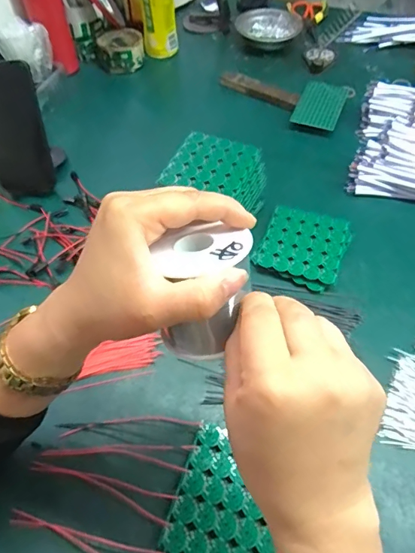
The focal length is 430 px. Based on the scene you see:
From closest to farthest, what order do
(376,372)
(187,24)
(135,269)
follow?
1. (135,269)
2. (376,372)
3. (187,24)

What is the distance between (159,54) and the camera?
85.3 cm

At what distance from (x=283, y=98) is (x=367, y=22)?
1.083 ft

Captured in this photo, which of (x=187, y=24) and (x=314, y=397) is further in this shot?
(x=187, y=24)

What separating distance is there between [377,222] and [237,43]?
0.538 meters

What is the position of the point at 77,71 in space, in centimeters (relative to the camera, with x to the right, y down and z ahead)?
(-25.0, -39.4, 82.3)

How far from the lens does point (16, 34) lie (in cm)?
69.7

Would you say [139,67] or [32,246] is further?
[139,67]

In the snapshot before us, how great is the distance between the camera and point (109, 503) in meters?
0.373

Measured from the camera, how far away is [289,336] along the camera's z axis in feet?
0.655

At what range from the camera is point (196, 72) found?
851mm

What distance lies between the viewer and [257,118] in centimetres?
72.1

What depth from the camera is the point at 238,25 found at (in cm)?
88.7

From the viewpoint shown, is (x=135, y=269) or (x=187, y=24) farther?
(x=187, y=24)

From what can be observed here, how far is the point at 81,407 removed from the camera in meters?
0.425

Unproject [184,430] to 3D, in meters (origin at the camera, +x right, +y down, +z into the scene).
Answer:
(-0.022, 0.148, 0.407)

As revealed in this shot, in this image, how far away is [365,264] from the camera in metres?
0.525

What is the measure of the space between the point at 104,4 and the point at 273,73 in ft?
1.126

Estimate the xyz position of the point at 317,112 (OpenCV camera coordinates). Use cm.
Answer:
(18.3, -27.3, 71.1)

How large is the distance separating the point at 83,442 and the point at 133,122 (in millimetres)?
582

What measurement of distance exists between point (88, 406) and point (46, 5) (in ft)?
2.250

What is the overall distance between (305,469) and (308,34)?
951 millimetres

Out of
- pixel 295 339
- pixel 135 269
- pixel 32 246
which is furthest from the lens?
pixel 32 246
